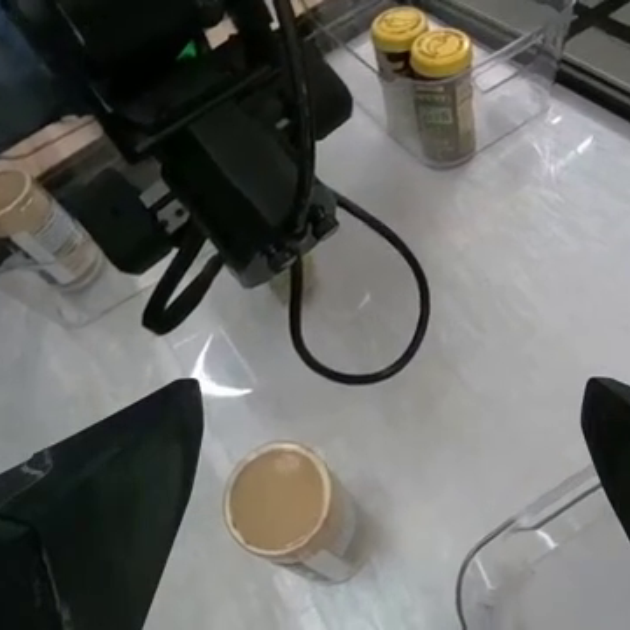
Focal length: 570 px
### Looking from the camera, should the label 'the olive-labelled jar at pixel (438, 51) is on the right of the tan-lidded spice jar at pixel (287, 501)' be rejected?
no

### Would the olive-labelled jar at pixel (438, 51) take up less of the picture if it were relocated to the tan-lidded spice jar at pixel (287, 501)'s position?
no

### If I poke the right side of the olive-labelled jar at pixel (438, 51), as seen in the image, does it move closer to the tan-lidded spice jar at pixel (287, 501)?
yes

